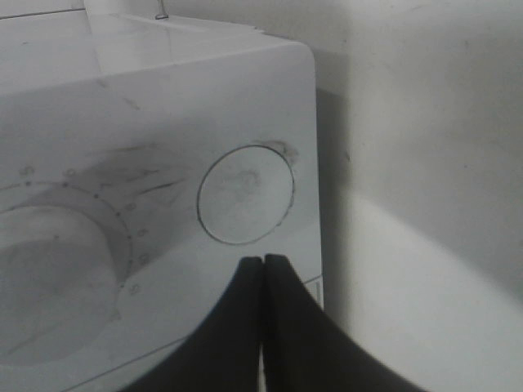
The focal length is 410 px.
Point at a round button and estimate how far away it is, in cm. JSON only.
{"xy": [245, 194], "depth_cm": 13.5}
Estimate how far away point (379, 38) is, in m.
0.127
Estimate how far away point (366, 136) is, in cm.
14.4
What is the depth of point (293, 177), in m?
0.142
